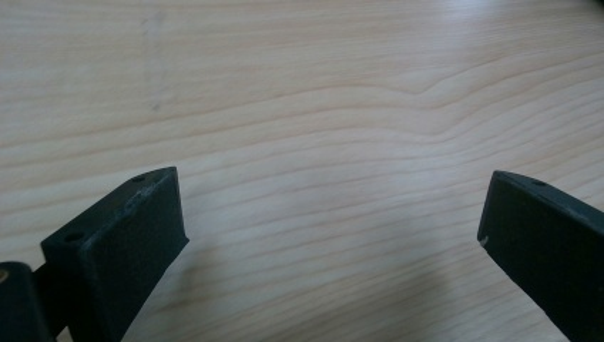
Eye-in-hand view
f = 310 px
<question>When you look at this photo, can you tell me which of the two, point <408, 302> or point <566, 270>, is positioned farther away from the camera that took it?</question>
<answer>point <408, 302></answer>
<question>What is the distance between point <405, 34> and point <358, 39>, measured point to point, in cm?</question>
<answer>3</answer>
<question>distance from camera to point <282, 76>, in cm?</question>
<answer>15</answer>
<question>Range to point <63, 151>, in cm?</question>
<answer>12</answer>
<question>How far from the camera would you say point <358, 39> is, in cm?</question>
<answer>17</answer>
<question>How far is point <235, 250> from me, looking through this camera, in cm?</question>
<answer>10</answer>
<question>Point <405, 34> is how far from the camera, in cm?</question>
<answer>17</answer>
